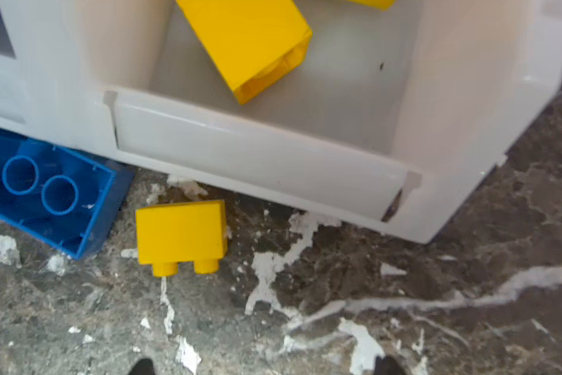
The distance from the camera to the loose blue lego at (47, 199) is 14 centimetres.
From one end to the other, the small loose yellow lego at (181, 233) is roughly 3 centimetres.
